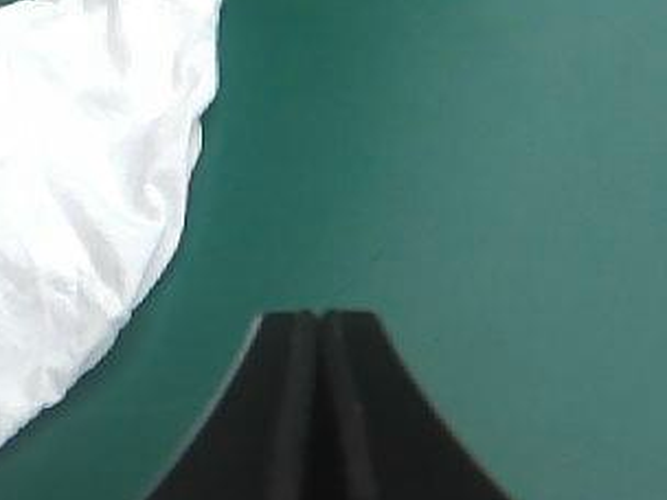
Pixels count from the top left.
The estimated depth of point (x=591, y=358) from the camera is 17.1 inches.
From the viewpoint of this photo, point (x=91, y=323) is 16.7 inches away.
Looking at point (x=657, y=463) and point (x=417, y=95), what sits nearer the lens is point (x=657, y=463).
Looking at point (x=292, y=411) and point (x=637, y=150), what sits nearer the lens is point (x=292, y=411).
